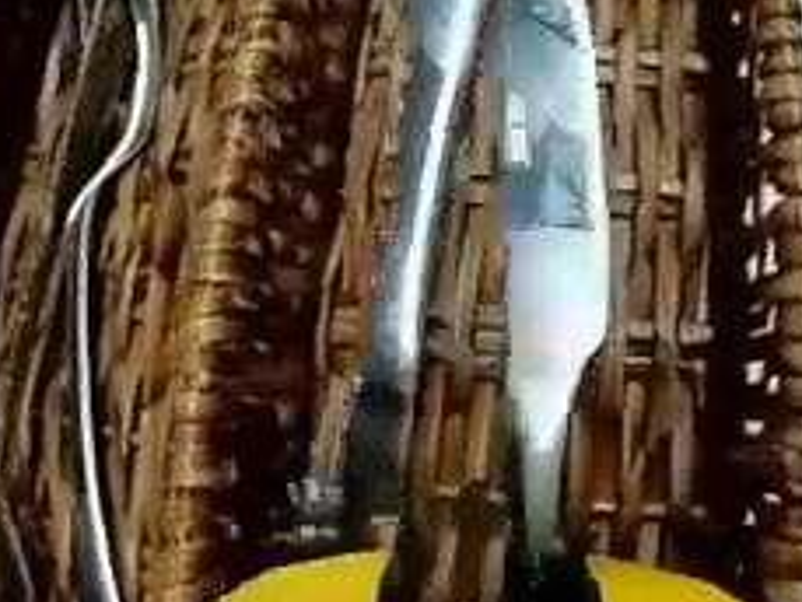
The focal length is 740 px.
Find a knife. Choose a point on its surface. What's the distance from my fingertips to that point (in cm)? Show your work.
Where the fingertips would meet: pixel (484, 485), depth ≈ 12.4 cm
Knife: pixel (544, 47), depth ≈ 15.1 cm
Ahead = object depth − fingertip depth = 15.1 − 12.4 = 2.7 cm
Right of the fingertips ≈ 1.2 cm
Down from the fingertips ≈ -8.2 cm
Straight-line distance = √(ahead² + right² + down²) = √(2.7² + 1.2² + (-8.2)²) = 8.7 cm
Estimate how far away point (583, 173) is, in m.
0.14
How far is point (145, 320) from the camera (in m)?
0.14
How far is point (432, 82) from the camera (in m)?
0.15
